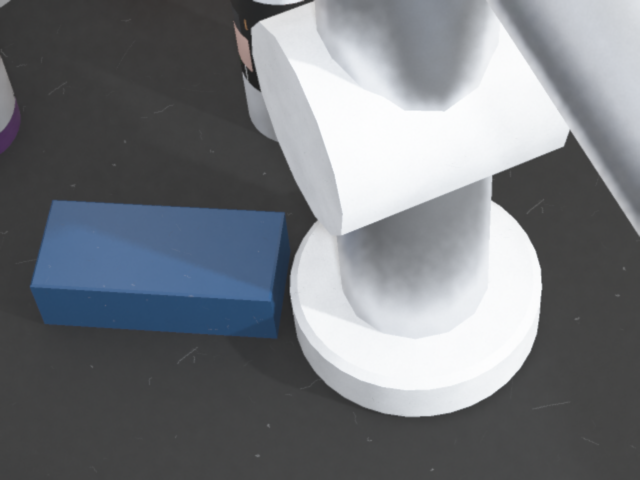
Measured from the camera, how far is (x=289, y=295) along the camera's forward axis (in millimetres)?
830

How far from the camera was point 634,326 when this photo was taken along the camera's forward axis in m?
0.805

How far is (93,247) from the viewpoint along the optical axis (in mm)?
810

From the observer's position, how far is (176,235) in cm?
81.0

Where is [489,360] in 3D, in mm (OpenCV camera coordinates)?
(83, 59, 760)

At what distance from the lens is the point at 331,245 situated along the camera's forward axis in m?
0.804

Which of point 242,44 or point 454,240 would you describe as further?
point 242,44

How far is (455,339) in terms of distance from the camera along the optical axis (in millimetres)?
767

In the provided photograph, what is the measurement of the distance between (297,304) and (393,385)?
67 millimetres

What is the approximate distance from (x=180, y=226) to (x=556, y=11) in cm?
41.8

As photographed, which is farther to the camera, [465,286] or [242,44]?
[242,44]

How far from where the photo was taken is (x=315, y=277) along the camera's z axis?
79.4 centimetres

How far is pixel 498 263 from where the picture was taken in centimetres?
79.1

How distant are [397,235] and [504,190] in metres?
0.177

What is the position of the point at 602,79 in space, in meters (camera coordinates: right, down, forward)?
(0.075, -0.043, 0.415)

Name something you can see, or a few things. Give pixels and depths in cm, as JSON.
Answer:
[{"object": "block", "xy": [162, 268], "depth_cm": 79.9}]

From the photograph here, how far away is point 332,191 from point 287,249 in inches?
7.87

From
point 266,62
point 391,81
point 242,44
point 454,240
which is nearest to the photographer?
point 391,81
